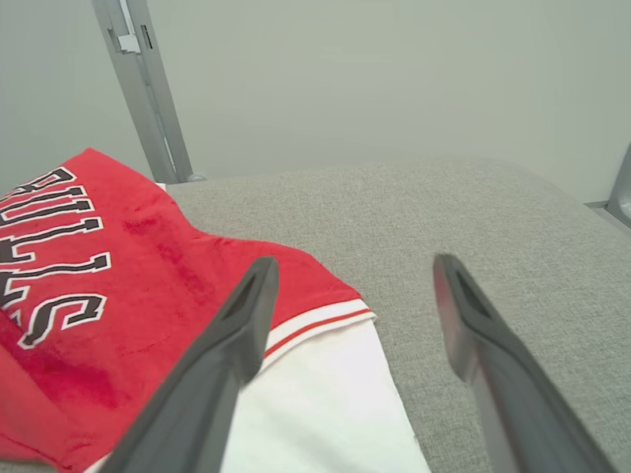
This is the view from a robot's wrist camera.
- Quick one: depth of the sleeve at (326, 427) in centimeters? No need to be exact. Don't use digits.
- nineteen centimetres
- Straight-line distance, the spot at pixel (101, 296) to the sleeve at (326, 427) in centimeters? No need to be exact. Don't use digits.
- fifteen centimetres
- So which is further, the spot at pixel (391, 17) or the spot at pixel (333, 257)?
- the spot at pixel (391, 17)
